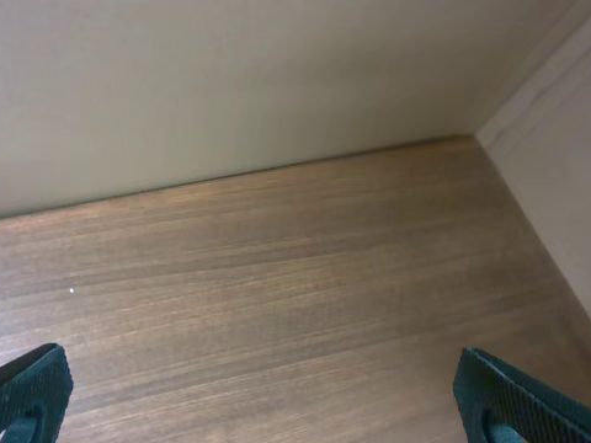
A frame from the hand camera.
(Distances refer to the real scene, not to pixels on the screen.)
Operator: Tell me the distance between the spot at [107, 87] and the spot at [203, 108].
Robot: 96 mm
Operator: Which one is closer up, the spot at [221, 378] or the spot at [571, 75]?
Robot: The spot at [221, 378]
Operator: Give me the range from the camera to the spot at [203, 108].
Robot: 401 mm
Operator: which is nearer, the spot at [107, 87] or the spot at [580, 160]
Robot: The spot at [107, 87]
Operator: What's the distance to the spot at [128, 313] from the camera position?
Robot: 426 mm
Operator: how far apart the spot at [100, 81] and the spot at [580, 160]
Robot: 559 mm
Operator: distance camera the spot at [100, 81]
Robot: 326 mm
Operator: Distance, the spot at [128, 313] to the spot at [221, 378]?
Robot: 124 mm
